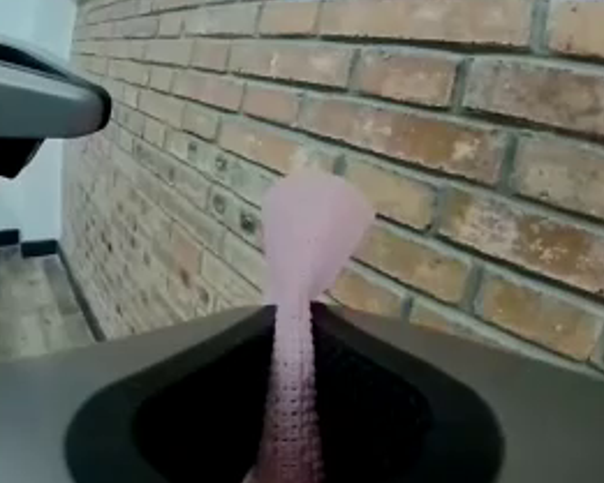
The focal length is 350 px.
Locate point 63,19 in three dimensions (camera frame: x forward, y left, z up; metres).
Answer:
(1.208, 1.148, 0.970)

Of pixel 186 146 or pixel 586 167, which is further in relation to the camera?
pixel 186 146

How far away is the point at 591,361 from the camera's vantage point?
0.812 ft

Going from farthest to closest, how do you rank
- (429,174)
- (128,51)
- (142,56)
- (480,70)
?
(128,51)
(142,56)
(429,174)
(480,70)

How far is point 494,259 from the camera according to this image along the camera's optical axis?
0.945ft

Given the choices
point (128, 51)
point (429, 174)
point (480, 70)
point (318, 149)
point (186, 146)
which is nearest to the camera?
point (480, 70)

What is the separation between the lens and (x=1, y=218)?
1.519m

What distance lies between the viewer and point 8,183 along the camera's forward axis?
4.792 feet

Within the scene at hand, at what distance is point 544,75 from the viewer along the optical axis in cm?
22.1

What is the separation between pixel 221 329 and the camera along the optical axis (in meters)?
0.103

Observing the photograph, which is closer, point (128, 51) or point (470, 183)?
point (470, 183)

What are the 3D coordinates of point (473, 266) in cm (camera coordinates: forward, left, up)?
(30.2, -15.2, -2.8)

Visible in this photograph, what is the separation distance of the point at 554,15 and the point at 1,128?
37.3 cm

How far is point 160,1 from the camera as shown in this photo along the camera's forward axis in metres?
0.613

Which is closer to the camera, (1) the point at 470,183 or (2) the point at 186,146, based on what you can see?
(1) the point at 470,183

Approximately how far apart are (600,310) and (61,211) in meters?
2.016

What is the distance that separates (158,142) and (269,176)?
0.364m

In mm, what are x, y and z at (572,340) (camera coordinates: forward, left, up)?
(255, -219, -94)

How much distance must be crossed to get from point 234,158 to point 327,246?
0.424 meters

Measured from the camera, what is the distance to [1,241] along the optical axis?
5.164ft

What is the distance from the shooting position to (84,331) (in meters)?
1.322

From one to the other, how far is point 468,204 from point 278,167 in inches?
9.60

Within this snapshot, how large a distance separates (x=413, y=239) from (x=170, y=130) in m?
0.529
